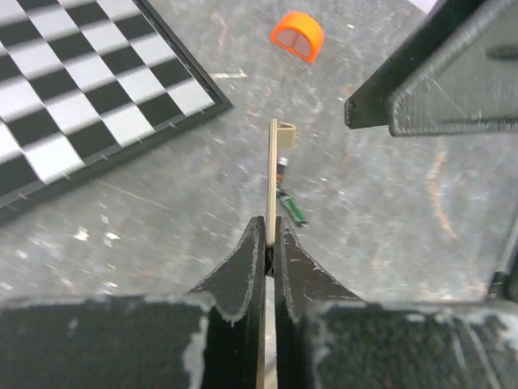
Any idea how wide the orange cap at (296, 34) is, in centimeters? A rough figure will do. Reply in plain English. I'd put it at 6 cm.
